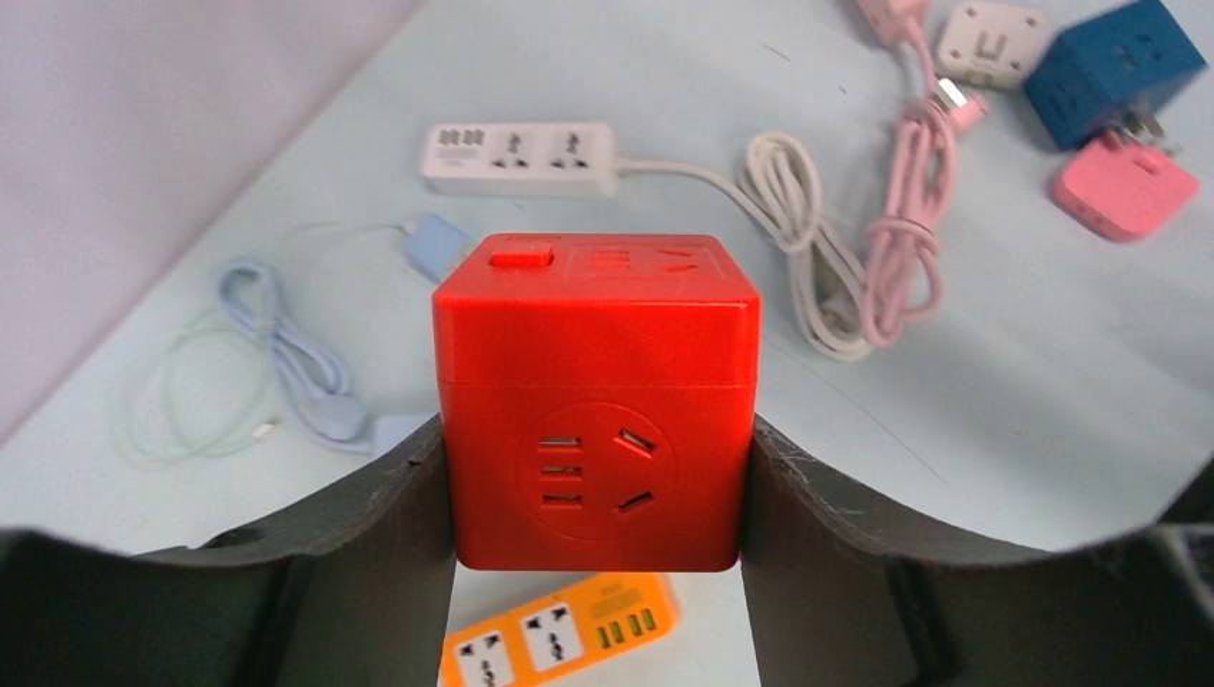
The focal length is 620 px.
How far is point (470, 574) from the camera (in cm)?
44.5
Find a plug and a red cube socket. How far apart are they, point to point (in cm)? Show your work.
Plug: pixel (957, 100), depth ≈ 43.2 cm
Red cube socket: pixel (596, 387), depth ≈ 10.8 cm
Difference across the image ≈ 30.6 cm
Depth difference = 43.2 − 10.8 = 32.4 cm
Total distance = √(difference across the image² + depth difference²) = √(30.6² + 32.4²) = 44.6 cm
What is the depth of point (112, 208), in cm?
50.2
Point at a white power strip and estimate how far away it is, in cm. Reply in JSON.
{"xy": [518, 155], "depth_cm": 48.7}
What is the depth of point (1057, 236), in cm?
41.1
